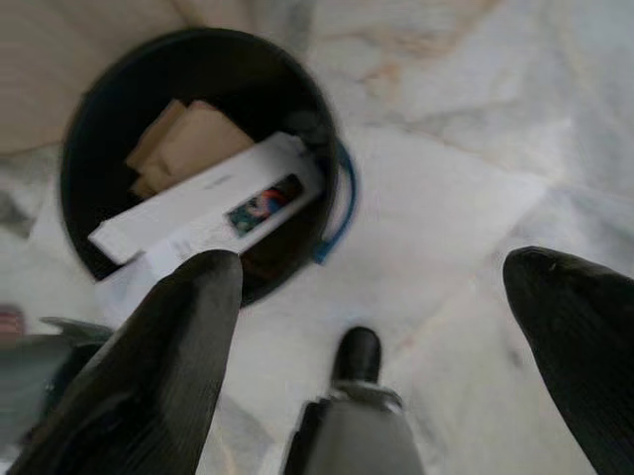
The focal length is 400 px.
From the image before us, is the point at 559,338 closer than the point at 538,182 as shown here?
Yes

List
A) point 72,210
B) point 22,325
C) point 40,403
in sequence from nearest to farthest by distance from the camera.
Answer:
point 40,403 < point 72,210 < point 22,325

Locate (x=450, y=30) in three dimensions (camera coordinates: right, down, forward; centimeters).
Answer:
(21.2, -31.2, 62.7)

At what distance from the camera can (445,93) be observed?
0.625m

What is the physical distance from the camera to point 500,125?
2.015 feet

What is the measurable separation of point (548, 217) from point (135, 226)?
57.0 centimetres

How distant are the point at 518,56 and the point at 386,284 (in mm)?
404

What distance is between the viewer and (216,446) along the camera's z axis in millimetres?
663

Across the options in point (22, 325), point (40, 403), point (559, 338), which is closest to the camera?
point (559, 338)

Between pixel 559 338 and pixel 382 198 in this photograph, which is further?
pixel 382 198

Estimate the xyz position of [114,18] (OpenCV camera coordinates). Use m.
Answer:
(-0.209, -0.221, 0.421)

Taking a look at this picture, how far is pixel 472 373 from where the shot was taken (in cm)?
60.1

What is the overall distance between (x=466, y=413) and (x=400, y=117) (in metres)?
0.461

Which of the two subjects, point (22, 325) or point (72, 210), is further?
point (22, 325)

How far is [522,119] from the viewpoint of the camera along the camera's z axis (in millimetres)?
611

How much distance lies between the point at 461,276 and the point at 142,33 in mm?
530

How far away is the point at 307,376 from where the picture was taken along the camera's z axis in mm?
655

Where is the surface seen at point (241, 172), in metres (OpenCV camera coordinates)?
(-0.090, -0.070, 0.495)

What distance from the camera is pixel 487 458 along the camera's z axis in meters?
0.592

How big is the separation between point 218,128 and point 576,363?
1.623 feet

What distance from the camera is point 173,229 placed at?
0.424 meters

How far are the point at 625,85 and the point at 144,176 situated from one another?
2.287 ft

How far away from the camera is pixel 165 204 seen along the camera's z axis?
0.435m
